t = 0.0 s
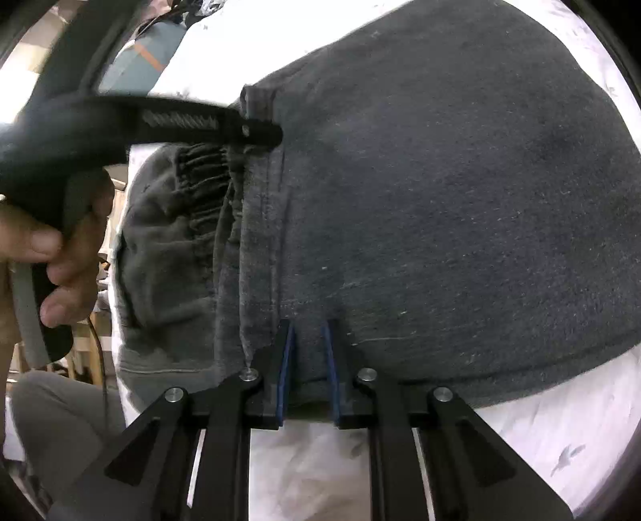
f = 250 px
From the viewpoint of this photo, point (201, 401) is 66 mm away.
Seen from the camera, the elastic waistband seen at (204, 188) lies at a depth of 151 mm.
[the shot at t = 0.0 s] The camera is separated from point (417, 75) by 103 mm.
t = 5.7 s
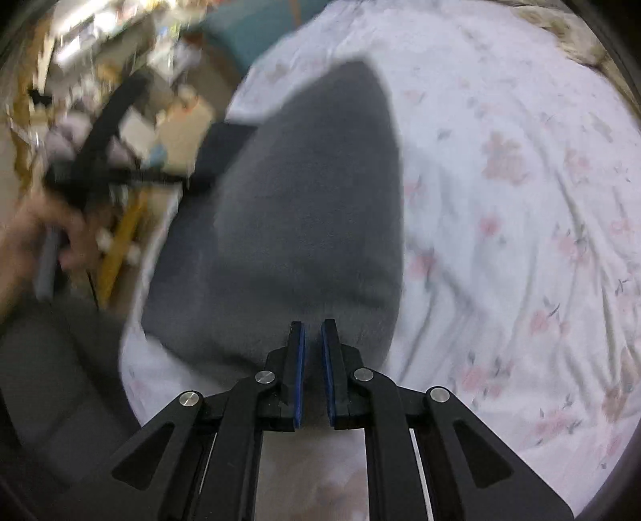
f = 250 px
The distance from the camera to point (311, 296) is 132 mm.
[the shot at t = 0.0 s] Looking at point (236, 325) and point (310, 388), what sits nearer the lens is point (310, 388).
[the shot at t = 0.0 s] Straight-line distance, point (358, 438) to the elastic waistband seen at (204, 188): 179 mm.
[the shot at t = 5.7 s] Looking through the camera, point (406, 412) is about 62 mm away.
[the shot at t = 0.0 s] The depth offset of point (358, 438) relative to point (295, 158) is -34 mm.
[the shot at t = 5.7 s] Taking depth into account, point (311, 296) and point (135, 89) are 196 mm apart.
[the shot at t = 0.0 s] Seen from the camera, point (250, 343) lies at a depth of 128 mm.
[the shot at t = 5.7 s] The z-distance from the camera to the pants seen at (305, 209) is 142 mm.
